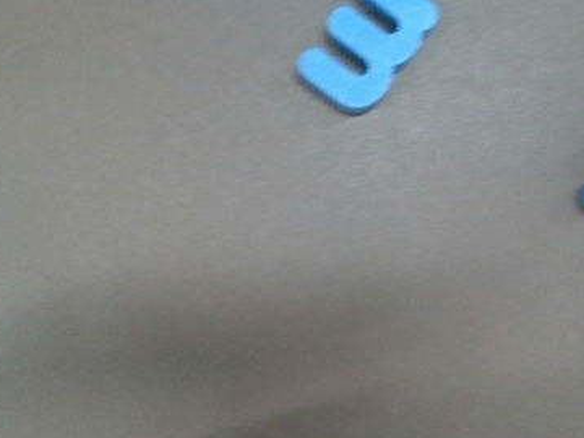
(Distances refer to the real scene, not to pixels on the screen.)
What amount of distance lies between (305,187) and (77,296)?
0.236ft

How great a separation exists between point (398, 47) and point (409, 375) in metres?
0.09

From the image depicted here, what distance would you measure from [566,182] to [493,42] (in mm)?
44

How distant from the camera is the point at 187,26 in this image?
18.0 centimetres

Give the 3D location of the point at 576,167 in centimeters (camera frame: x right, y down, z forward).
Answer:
(8.1, -1.5, 17.5)

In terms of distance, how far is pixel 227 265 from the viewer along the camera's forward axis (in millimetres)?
180

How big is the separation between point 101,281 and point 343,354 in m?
0.07

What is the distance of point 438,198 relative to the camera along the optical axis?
177 mm

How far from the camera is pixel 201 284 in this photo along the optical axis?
0.18 metres

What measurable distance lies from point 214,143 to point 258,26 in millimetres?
34

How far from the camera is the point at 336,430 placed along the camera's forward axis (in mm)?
180

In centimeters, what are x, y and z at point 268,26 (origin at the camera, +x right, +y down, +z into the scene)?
(-0.6, -5.3, 17.9)

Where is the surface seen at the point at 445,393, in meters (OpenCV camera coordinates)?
(0.045, 0.051, 0.178)

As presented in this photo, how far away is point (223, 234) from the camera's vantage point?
180mm

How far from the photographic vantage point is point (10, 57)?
0.18 metres

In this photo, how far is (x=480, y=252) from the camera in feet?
0.58

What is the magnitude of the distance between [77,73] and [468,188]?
113 millimetres

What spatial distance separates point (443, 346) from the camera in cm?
17.8
